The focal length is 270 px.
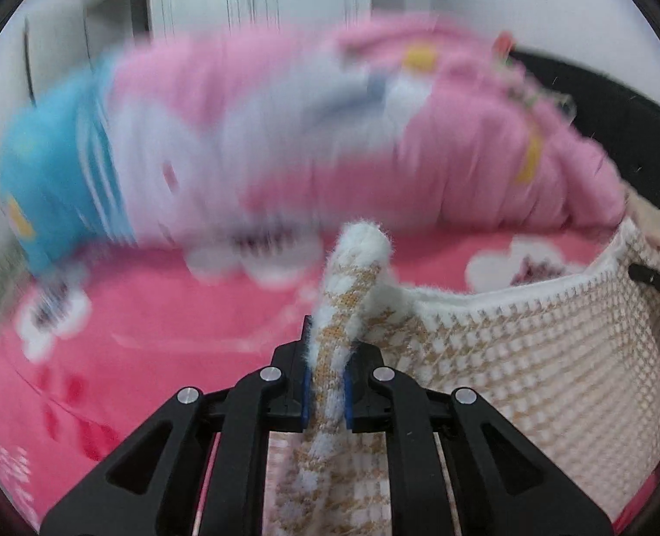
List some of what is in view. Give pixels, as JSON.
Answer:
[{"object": "dark headboard", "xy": [620, 121]}]

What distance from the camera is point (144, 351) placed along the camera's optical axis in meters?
0.228

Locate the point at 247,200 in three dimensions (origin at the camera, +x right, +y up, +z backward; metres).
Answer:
(-0.091, 0.075, -0.279)

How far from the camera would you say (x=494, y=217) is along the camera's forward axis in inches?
12.40

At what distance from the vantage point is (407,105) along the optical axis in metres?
0.234

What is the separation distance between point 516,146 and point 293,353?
343mm

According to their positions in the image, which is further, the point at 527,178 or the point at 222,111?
the point at 527,178

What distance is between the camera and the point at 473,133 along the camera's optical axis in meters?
0.250

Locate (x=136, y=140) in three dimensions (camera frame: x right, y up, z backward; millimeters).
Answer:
(-221, 143, -219)

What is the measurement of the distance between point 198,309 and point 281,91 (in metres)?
0.245

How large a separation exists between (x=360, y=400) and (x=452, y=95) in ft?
1.097

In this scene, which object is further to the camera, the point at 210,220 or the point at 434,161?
the point at 210,220

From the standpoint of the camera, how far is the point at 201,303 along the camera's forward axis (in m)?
0.281

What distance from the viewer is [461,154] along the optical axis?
25.8 cm

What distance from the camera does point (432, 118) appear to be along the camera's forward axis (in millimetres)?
240

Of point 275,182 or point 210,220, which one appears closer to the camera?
point 275,182

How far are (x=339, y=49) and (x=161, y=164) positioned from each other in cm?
23.4

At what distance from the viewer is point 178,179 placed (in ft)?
0.801
